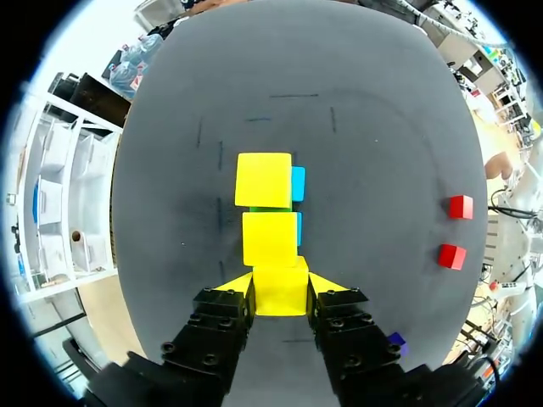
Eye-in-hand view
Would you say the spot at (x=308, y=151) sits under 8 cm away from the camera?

nope

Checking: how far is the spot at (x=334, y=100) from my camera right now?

18.4 cm

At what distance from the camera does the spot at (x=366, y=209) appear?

17.8 cm

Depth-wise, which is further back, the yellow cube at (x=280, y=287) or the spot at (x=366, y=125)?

the spot at (x=366, y=125)

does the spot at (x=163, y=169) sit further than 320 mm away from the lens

nope

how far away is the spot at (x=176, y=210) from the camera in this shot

19.2 cm

